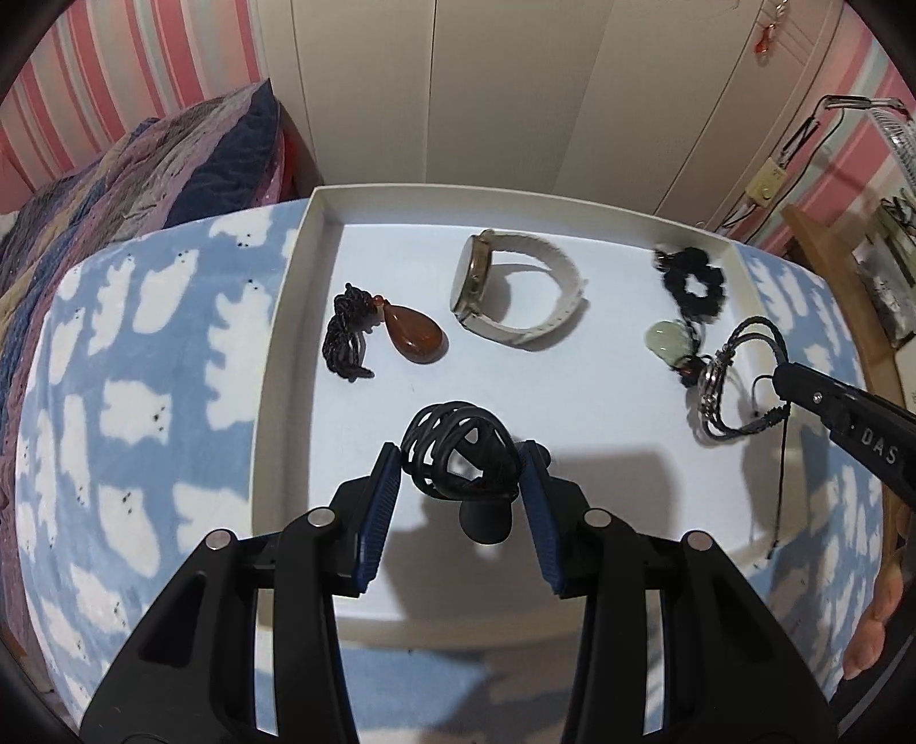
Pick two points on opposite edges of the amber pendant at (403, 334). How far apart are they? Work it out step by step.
True size ≈ 2.2 cm
Endpoints: (396, 348), (415, 311)
Apparent size = sqrt((415 - 396)^2 + (348 - 311)^2) = 42 px
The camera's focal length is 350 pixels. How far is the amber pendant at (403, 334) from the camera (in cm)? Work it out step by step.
Depth = focal length * true size / apparent size = 350 * 2.2 / 42 = 18.3 cm
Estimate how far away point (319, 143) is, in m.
0.765
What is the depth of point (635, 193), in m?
0.967
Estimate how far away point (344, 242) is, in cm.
21.0
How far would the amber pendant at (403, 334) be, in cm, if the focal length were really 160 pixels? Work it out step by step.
Depth = focal length * true size / apparent size = 160 * 2.2 / 42 = 8.4 cm
